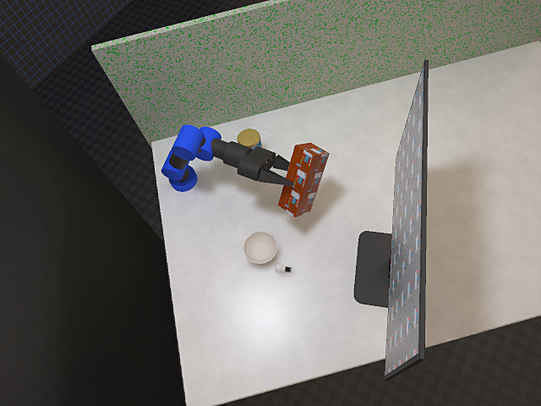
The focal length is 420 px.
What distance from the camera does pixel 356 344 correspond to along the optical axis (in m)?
1.116

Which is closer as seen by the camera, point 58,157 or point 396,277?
point 396,277

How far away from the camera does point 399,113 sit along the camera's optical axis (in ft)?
4.750

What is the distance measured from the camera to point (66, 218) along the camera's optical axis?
3.972 feet

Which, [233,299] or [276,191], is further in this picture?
[276,191]

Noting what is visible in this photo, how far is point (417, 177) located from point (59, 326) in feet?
2.962

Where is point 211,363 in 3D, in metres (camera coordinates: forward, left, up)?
(1.132, 0.159, -0.433)

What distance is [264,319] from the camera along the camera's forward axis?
3.844 ft

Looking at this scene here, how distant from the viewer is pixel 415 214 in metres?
0.799

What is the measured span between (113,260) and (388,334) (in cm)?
97.7

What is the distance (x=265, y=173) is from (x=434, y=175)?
0.570 meters

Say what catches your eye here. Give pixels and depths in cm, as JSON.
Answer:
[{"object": "box", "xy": [303, 178], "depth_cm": 112.3}, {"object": "bowl", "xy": [259, 247], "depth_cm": 126.8}, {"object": "monitor", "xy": [403, 247], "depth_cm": 89.8}]

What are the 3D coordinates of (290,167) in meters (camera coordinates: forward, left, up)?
(1.147, -0.054, 0.098)

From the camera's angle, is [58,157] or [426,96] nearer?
[426,96]

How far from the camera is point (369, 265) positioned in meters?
1.202

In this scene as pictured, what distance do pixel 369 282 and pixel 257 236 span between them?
35.3 cm

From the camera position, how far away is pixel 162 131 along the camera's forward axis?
146.7 cm

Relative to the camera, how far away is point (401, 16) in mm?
1282
